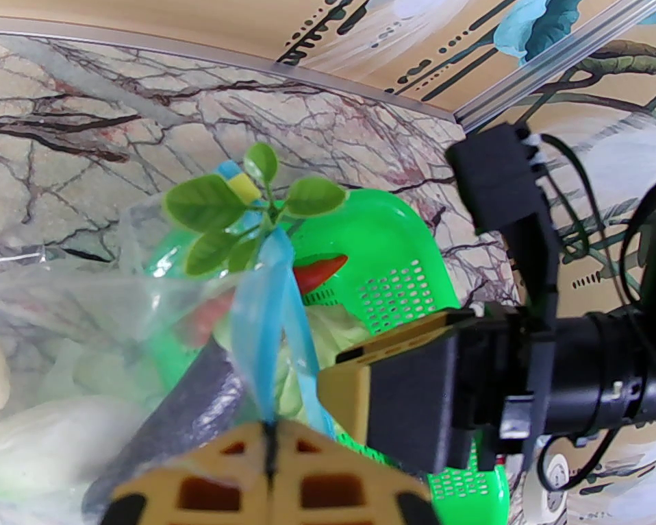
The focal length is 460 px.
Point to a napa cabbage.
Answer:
(45, 450)

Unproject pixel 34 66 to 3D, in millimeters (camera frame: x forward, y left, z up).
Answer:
(300, 246, 163)

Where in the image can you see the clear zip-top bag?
(43, 314)

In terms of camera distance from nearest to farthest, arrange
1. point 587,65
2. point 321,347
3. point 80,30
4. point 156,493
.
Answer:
point 156,493, point 321,347, point 80,30, point 587,65

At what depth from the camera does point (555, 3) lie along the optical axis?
0.510 metres

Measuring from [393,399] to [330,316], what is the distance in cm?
15.3

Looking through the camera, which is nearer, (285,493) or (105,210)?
(285,493)

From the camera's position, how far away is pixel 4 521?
0.198 m

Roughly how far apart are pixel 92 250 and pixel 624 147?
2.400ft

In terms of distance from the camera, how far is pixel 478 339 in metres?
0.171

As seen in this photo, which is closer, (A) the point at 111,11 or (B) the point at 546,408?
(B) the point at 546,408

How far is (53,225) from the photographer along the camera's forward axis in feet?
0.933

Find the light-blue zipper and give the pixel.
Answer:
(277, 289)

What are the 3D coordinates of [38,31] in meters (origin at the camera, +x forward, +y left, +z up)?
(0.309, 0.257, 0.204)

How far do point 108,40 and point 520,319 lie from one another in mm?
411

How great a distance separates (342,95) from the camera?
55.3 cm

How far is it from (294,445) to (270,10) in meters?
0.459

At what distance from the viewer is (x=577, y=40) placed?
0.597 meters

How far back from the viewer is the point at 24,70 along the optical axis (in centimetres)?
29.3

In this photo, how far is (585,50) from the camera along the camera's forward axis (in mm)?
603
